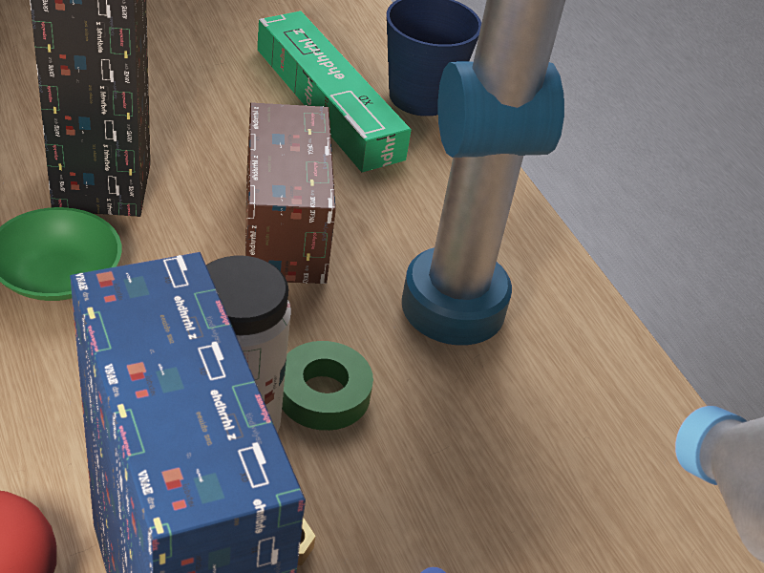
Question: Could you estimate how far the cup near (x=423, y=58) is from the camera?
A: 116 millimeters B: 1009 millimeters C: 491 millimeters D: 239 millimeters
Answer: B

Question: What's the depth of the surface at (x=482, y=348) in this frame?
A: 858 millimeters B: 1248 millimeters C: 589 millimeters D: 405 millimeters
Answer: A

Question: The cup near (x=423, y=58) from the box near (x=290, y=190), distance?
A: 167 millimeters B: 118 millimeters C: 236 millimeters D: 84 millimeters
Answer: C

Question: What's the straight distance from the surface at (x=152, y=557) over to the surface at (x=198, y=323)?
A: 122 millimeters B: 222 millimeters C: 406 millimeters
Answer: A

